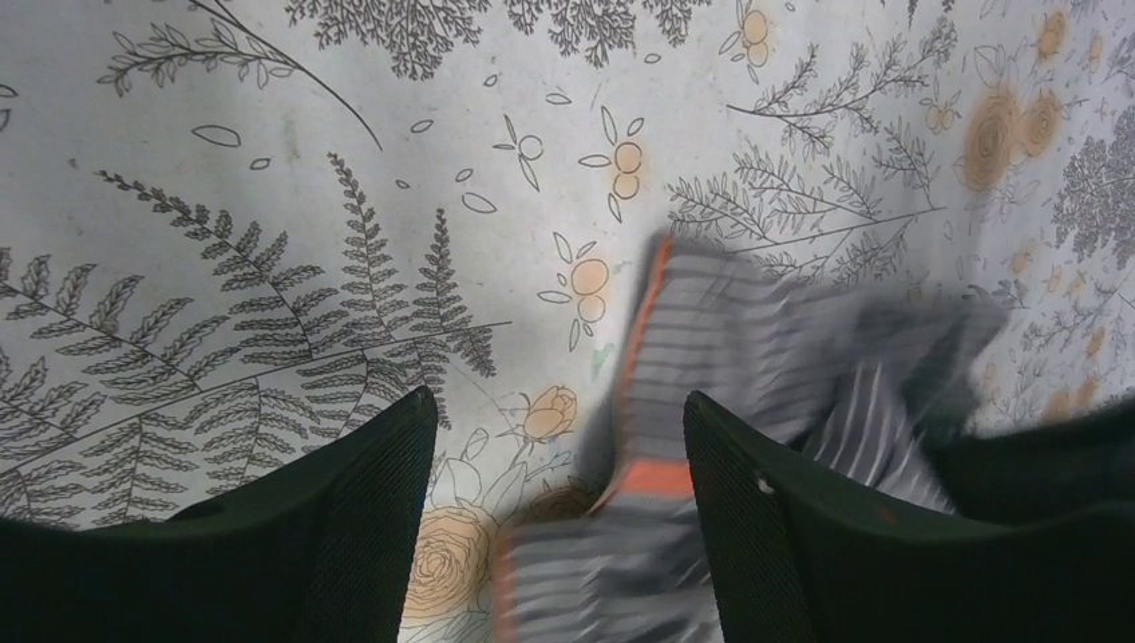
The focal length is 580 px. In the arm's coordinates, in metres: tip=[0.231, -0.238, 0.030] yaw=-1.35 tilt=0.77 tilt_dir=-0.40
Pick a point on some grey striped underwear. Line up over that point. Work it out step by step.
Grey striped underwear: at (833, 365)
Going straight down, the gripper lands at: (520, 370)
Offset right in the image ≈ 0.132 m
Offset up in the image ≈ -0.017 m
Image right, in the arm's axes = (cos(yaw), sin(yaw)) = (cos(-1.35), sin(-1.35)) = (0.219, -0.976)
Image up, in the arm's axes = (-sin(yaw), cos(yaw)) = (0.976, 0.219)
Move = offset right · image right + offset up · image up = 0.132 · (0.219, -0.976) + (-0.017) · (0.976, 0.219) = (0.012, -0.133) m
Goal = tip + move = (0.231, -0.238) + (0.012, -0.133) = (0.243, -0.371) m
Distance to move = √(0.012² + (-0.133)²) = 0.134 m
Lined up to begin with (within 0.02 m)? 0.134 ≥ 0.02, so no
